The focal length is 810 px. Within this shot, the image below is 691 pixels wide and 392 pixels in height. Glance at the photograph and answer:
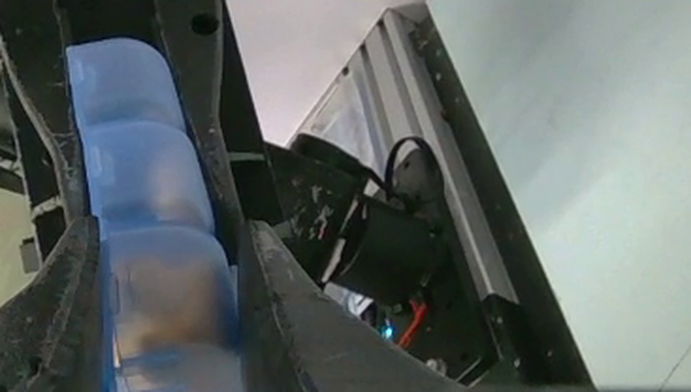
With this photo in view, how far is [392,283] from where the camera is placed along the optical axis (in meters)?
0.530

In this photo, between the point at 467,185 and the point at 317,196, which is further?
the point at 467,185

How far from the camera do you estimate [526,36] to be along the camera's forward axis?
0.582 metres

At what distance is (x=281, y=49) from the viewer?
0.805 meters

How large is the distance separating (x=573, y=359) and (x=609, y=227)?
0.229 ft

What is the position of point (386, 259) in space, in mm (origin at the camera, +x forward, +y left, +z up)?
(522, -23, -38)

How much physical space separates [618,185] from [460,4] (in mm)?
269

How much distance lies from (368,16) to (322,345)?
728 mm

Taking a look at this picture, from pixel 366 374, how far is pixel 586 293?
38.7 centimetres

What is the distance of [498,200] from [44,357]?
1.575 feet

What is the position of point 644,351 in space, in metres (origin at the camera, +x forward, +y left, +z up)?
(0.405, -0.131, -0.069)

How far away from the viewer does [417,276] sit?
1.749ft

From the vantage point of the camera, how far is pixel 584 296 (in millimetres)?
450

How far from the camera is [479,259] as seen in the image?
522 millimetres

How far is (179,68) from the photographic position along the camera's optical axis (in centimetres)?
20.8

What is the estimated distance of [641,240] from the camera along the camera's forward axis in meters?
0.432

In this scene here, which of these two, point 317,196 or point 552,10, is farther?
point 552,10

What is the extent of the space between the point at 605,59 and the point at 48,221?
0.377 m

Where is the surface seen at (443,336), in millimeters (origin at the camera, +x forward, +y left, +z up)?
(513, -55, -83)

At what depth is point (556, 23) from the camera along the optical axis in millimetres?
560
